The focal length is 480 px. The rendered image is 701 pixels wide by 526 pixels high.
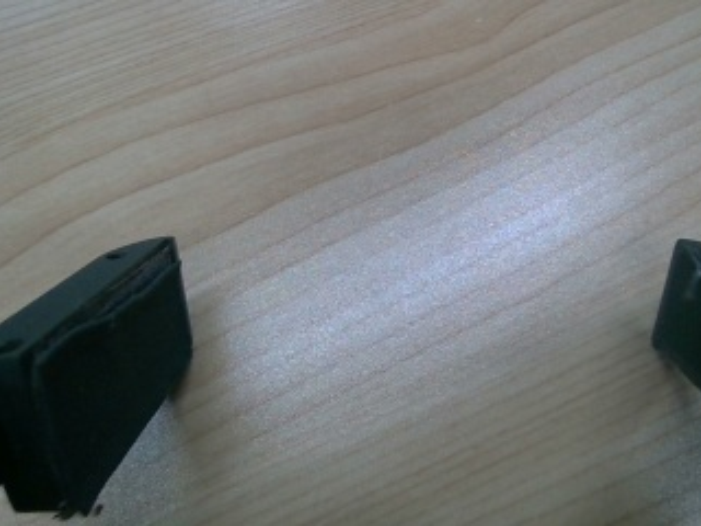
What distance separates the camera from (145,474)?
0.326 ft

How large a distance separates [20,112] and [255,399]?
0.097 meters

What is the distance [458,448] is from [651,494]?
40mm

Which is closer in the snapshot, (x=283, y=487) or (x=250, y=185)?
(x=283, y=487)

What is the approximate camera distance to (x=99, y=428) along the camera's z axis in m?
0.068

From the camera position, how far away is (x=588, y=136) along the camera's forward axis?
11.8 centimetres

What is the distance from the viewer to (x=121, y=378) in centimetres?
7.2

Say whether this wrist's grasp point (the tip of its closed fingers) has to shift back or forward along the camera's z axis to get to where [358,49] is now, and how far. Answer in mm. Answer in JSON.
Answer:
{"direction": "forward", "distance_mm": 20}

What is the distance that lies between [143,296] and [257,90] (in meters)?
0.073

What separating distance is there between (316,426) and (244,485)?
0.059 ft

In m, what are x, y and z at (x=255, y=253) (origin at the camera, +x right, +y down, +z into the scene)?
(-0.022, -0.002, 0.113)

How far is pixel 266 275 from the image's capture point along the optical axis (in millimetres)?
111

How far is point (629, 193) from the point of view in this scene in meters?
0.112

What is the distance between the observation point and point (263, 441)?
100mm

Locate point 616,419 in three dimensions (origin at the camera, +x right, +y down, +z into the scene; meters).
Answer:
(0.057, 0.033, 0.096)

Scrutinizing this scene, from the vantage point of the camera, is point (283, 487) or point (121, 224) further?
point (121, 224)

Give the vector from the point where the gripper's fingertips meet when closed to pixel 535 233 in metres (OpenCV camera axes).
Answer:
(0.024, -0.009, 0.000)

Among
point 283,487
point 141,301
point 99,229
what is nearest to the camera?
point 141,301

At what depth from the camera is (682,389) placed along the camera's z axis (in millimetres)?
97

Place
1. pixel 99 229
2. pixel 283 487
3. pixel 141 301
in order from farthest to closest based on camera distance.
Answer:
pixel 99 229 > pixel 283 487 > pixel 141 301

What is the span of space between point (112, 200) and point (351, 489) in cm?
8.7

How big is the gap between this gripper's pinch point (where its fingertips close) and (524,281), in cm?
2.1

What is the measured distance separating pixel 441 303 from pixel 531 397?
1.10 inches

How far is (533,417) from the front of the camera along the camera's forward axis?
97mm

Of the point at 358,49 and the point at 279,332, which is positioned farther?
the point at 358,49

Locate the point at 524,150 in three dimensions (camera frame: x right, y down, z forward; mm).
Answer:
(44, -29, 118)

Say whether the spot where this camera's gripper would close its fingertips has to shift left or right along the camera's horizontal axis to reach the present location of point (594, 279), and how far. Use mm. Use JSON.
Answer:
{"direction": "right", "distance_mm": 37}
